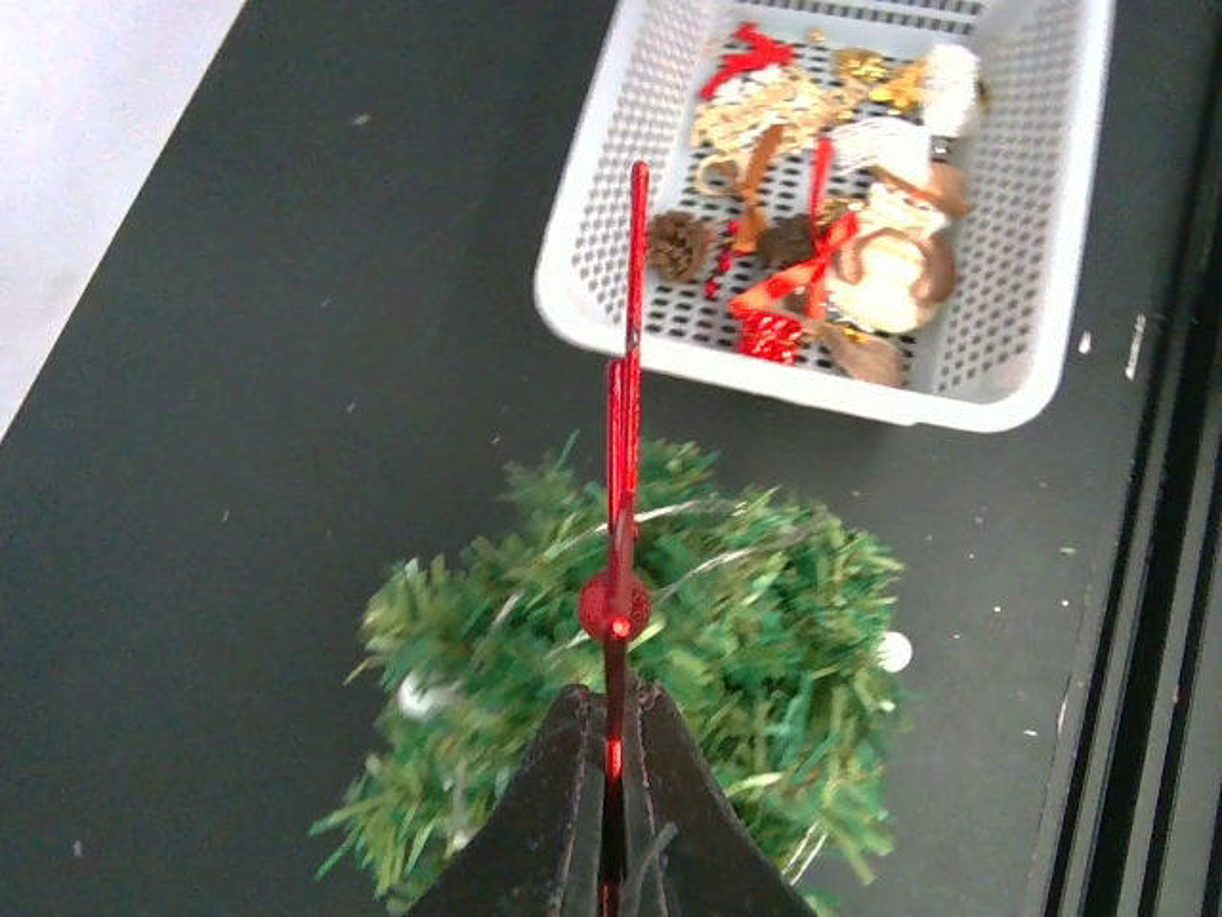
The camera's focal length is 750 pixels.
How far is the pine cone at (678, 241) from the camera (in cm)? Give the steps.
True size ≈ 4.4 cm
Opposite edges: (678, 211), (678, 281)
Apparent size = 281 - 211 = 70 px
Depth = focal length * true size / apparent size = 750 * 4.4 / 70 = 47.1 cm
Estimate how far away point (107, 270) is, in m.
0.543
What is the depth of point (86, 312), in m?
0.535
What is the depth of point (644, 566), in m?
0.214
